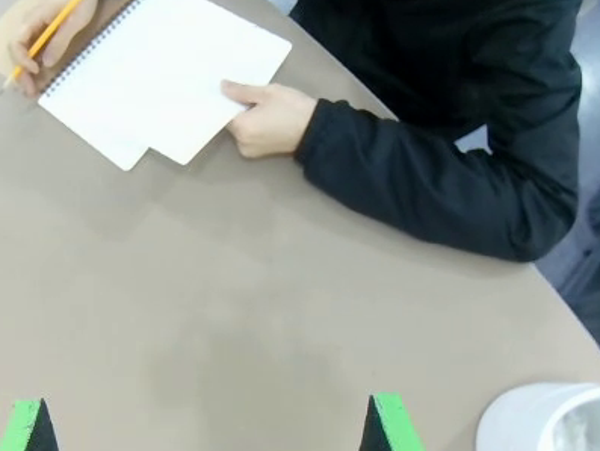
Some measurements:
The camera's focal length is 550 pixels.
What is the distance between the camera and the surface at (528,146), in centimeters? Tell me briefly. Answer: Close to 50.2 cm.
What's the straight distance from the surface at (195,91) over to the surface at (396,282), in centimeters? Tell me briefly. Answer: About 28.9 cm.
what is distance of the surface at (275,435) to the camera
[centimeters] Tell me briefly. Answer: Close to 49.7 cm.
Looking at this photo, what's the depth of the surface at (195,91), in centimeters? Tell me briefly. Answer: I'd estimate 57.3 cm.
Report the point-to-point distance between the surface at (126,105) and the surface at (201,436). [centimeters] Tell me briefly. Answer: ~35.2 cm
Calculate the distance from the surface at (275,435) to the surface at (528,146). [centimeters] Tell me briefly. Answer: Just about 37.0 cm.
